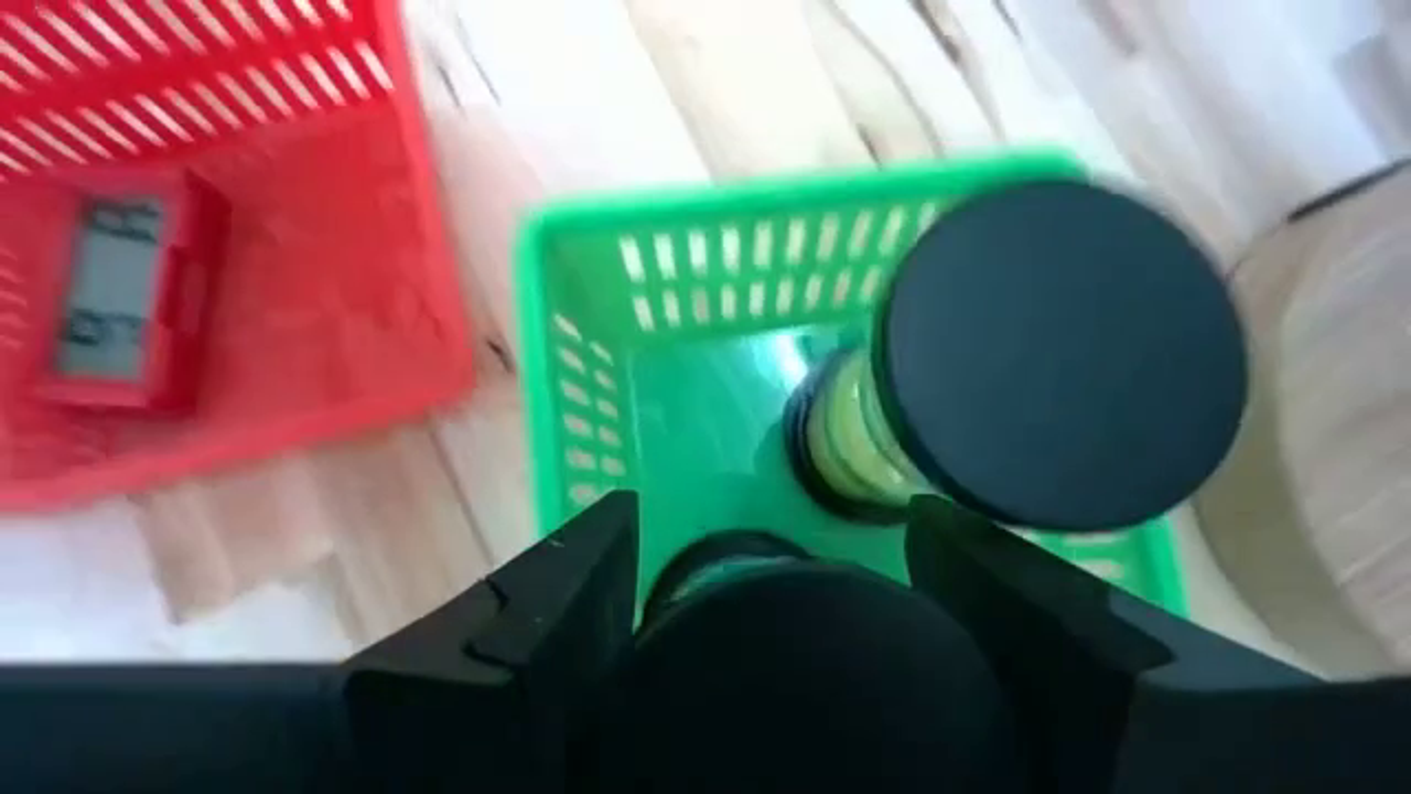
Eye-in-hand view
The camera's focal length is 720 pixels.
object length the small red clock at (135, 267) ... 6.1 cm.
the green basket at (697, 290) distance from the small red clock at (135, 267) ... 14.3 cm.
